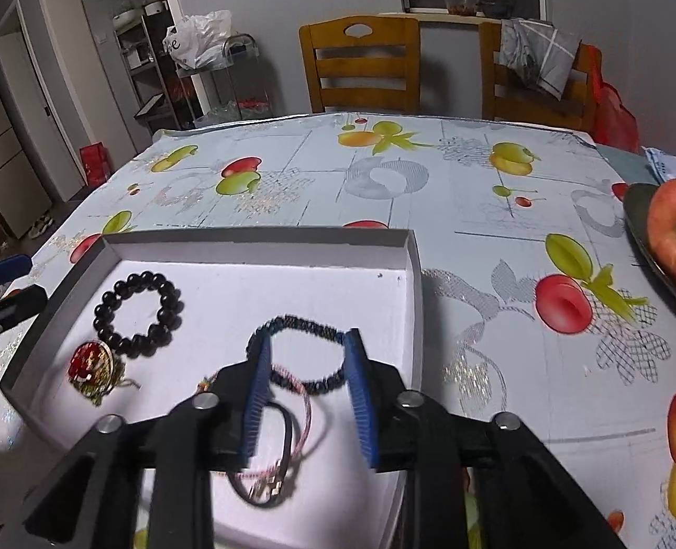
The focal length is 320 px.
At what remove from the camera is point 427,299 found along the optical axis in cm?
21.5

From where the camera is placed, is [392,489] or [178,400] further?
[178,400]

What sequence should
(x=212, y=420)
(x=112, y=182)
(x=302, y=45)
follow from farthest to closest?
1. (x=302, y=45)
2. (x=112, y=182)
3. (x=212, y=420)

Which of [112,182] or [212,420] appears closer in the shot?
[212,420]

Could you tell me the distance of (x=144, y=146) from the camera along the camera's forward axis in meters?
2.128

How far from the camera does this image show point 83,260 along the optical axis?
24.1 centimetres

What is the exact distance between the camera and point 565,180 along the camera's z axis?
29.3 cm

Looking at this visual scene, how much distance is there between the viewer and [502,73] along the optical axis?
0.762 metres

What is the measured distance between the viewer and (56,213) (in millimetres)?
2208

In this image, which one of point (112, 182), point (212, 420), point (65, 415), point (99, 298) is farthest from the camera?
point (112, 182)

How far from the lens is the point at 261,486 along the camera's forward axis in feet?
0.450

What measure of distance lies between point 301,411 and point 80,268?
25.1cm

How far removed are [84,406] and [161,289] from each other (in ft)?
0.379

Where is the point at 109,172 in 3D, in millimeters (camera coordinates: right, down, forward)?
(-1642, -738, 1825)

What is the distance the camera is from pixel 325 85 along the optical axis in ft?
3.433

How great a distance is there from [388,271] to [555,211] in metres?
0.190

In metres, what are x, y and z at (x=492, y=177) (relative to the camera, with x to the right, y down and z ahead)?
(0.169, -0.102, 0.308)

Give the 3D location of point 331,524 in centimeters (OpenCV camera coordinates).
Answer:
(0.0, 12.1, 12.2)

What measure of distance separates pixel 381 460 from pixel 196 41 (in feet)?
4.057

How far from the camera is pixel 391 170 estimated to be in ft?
1.099

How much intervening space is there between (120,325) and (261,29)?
49.34 inches

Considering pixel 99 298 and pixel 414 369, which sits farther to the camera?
pixel 99 298

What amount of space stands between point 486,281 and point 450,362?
73 millimetres
